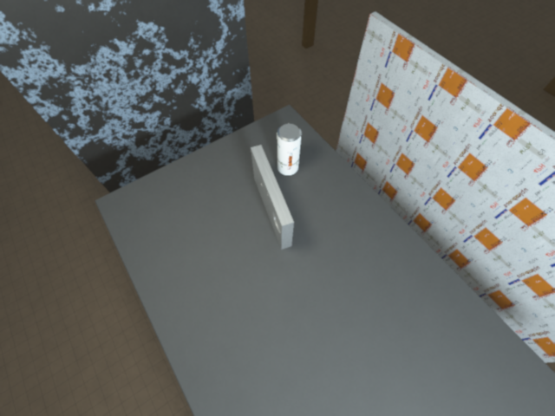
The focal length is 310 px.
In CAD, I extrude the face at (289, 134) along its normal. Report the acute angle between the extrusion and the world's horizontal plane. about 88°
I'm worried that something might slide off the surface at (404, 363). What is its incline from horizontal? about 0°
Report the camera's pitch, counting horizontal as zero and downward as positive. about 61°
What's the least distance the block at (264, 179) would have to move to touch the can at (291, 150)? about 41 millimetres
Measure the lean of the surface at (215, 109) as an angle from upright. about 0°
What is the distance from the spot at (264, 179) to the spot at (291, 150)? about 111 millimetres
